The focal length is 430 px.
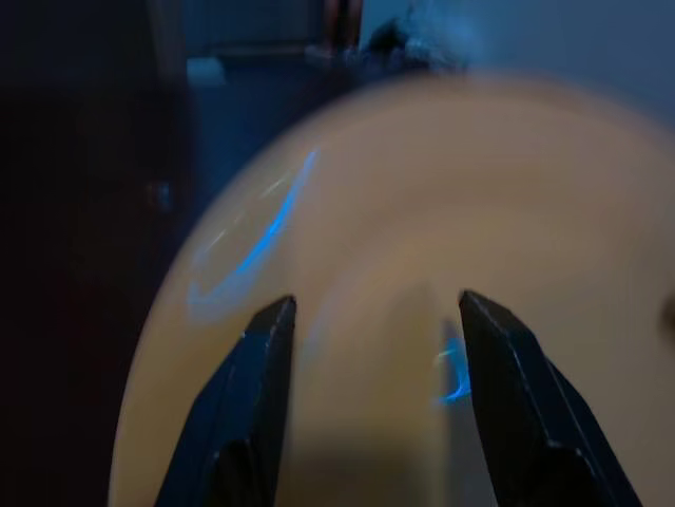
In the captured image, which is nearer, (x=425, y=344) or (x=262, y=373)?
(x=262, y=373)

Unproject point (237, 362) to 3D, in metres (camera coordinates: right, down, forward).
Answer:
(-0.019, 0.021, 0.080)

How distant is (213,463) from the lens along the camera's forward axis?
6.3cm

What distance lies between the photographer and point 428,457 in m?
0.108

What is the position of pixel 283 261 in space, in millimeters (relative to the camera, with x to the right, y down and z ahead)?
(-16, 3, 118)

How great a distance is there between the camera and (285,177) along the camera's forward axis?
0.399 ft

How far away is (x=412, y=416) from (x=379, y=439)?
0.43 inches

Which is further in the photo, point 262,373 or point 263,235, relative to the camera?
point 263,235

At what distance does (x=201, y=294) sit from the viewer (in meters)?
0.108

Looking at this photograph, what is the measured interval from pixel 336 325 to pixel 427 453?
4.0 cm

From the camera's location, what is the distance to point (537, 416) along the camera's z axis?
7.1 cm

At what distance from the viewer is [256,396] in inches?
2.88

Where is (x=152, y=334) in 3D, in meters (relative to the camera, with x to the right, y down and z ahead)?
(-0.045, 0.020, 0.101)

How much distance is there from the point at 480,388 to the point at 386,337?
0.032 m

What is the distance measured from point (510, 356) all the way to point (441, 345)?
40mm

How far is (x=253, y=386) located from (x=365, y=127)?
0.276 ft

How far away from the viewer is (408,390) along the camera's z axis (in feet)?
0.382

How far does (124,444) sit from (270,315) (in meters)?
0.042

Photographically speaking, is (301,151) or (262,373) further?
(301,151)

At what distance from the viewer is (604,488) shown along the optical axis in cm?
6.3

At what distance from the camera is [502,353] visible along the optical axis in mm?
85
